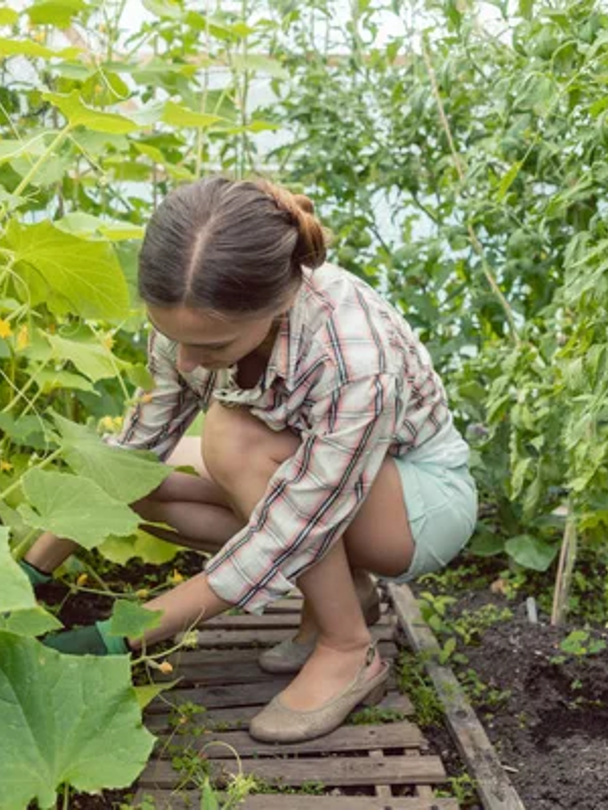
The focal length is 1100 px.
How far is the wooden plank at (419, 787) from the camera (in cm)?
187.5
